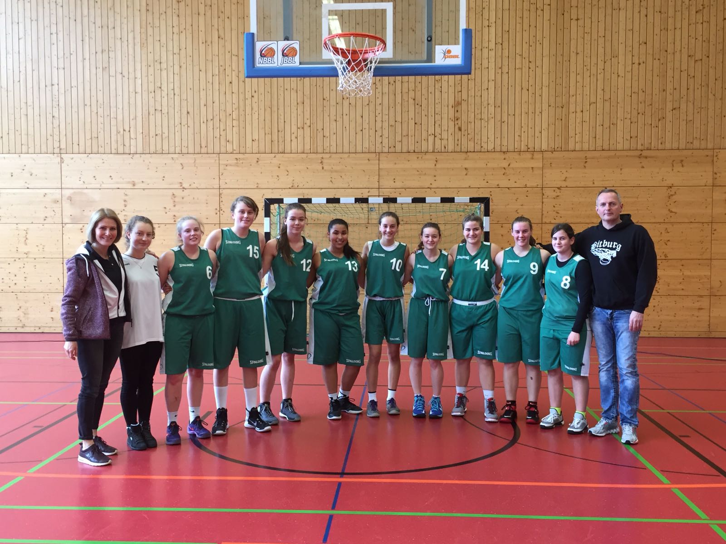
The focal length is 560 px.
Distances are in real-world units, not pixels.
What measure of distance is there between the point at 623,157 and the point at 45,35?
1012cm

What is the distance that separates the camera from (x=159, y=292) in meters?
3.92

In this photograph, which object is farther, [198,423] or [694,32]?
[694,32]

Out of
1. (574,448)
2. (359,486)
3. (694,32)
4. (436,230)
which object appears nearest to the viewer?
(359,486)

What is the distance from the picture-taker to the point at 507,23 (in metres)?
9.37

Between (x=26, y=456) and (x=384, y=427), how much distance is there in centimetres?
257

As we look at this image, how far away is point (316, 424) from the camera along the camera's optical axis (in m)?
4.63

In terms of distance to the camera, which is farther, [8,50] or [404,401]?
[8,50]

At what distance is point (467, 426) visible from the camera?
14.8 ft

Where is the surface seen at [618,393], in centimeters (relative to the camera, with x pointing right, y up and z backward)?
(199, -95, -435)

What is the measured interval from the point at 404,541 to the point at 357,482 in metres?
0.74

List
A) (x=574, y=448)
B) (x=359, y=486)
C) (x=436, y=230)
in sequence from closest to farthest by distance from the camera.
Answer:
(x=359, y=486) → (x=574, y=448) → (x=436, y=230)

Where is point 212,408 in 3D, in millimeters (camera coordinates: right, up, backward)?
(-1376, -1243, -5090)

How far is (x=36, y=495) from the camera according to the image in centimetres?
322

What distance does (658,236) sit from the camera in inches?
370

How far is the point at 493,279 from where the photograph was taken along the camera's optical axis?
15.7 feet

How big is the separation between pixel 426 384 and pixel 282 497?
3.15 m

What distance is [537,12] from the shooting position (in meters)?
9.36

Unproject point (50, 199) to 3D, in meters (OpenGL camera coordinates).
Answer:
(-5.46, 1.27, -9.76)

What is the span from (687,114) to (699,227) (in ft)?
6.18

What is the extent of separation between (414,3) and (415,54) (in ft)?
2.16

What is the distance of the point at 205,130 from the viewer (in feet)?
31.7

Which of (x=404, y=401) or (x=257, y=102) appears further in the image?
(x=257, y=102)
